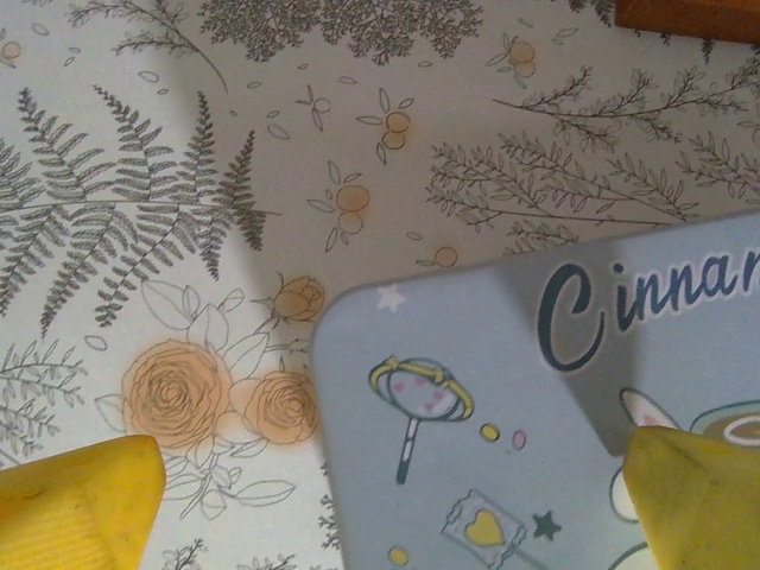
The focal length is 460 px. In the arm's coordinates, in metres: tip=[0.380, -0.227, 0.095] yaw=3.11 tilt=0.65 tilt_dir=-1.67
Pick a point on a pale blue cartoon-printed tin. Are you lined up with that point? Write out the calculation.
Pale blue cartoon-printed tin: at (483, 391)
Going straight down, the gripper lands at: (393, 455)
Gap right in the picture: about 0.019 m
Gap up in the picture: about 0.013 m
Picture right, in the arm's axes = (cos(yaw), sin(yaw)) = (cos(3.11), sin(3.11)) = (-1.000, 0.032)
Picture up, in the arm's axes = (-sin(yaw), cos(yaw)) = (-0.032, -1.000)
Move = gap right * picture right + gap up * picture up = 0.019 * (-1.000, 0.032) + 0.013 * (-0.032, -1.000) = (-0.019, -0.012) m
Goal = tip + move = (0.380, -0.227) + (-0.019, -0.012) = (0.361, -0.239) m
Length of the move = sqrt((-0.019)^2 + (-0.012)^2) = 0.022 m
Lined up (within 0.02 m)? 0.022 >= 0.02, so no
